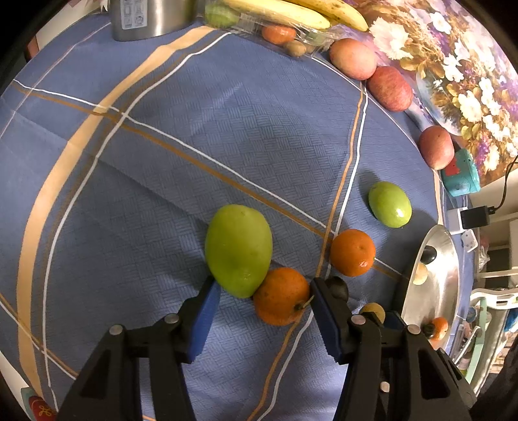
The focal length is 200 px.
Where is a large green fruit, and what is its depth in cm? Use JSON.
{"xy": [238, 240], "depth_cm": 9.7}
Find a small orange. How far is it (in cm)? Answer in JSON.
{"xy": [283, 293], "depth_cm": 10.6}
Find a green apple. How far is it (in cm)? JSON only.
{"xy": [389, 202], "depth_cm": 14.9}
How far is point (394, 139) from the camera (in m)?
0.211
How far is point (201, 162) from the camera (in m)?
0.128
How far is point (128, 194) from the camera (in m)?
0.109
